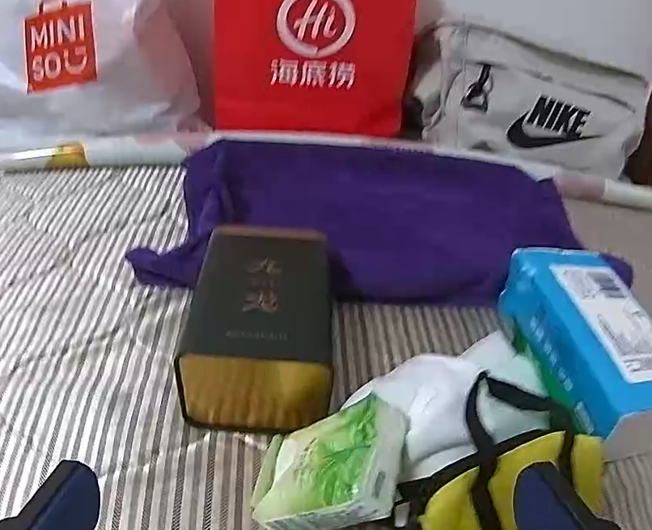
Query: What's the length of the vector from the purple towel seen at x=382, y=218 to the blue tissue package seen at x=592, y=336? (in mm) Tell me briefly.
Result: About 236 mm apart.
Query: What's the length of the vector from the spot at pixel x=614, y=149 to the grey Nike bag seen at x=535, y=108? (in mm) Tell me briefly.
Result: About 139 mm apart.
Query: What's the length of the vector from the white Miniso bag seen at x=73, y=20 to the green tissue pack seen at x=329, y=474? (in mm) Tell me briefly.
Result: About 486 mm apart.
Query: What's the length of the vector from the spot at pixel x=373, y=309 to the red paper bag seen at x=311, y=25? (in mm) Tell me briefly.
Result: About 341 mm apart.
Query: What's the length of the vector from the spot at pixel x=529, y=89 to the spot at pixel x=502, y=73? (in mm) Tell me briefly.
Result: About 38 mm apart.
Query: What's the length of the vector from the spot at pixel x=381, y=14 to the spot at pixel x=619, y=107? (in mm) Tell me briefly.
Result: About 345 mm apart.
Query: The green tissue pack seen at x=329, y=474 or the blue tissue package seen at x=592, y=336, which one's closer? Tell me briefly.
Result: The closer one is the green tissue pack.
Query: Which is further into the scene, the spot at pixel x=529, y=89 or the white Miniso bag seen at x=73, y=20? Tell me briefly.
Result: It's the spot at pixel x=529, y=89.
